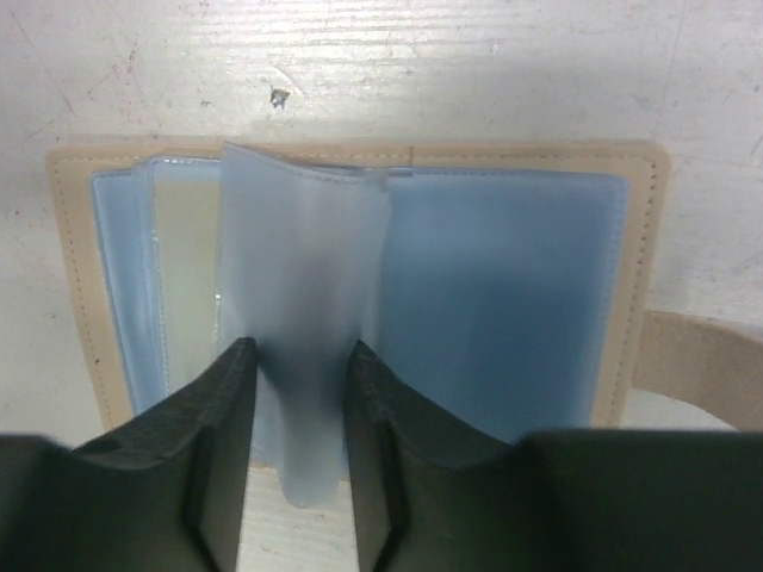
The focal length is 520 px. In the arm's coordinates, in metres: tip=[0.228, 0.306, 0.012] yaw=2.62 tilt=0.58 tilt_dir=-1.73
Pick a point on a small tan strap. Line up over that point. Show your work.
Small tan strap: at (703, 364)
Going straight down, the gripper lands at: (297, 348)
Gap right in the picture ≈ 0.106 m
Gap up in the picture ≈ 0.004 m
Picture right, in the arm's axes = (cos(yaw), sin(yaw)) = (cos(2.62), sin(2.62)) = (-0.867, 0.498)
Picture up, in the arm's axes = (-sin(yaw), cos(yaw)) = (-0.498, -0.867)
Move = gap right · picture right + gap up · picture up = 0.106 · (-0.867, 0.498) + 0.004 · (-0.498, -0.867) = (-0.094, 0.049) m
New position = tip + move = (0.228, 0.306) + (-0.094, 0.049) = (0.134, 0.355) m
Length of the move = √((-0.094)² + 0.049²) = 0.106 m
Already lined up (within 0.02 m)? 0.106 ≥ 0.02, so no
